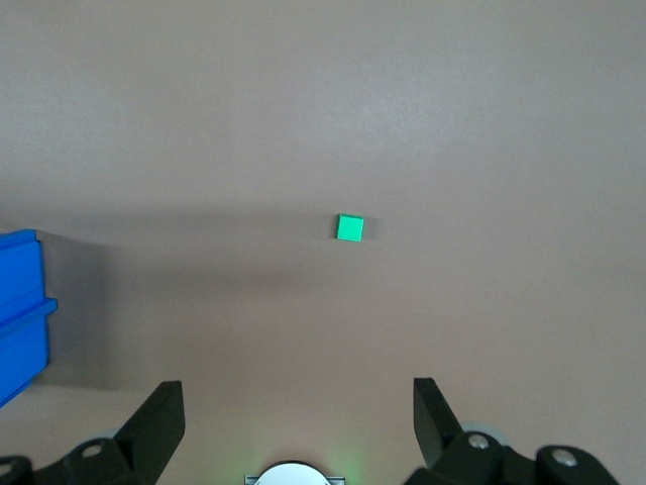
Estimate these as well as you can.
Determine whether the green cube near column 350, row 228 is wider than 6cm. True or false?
False.
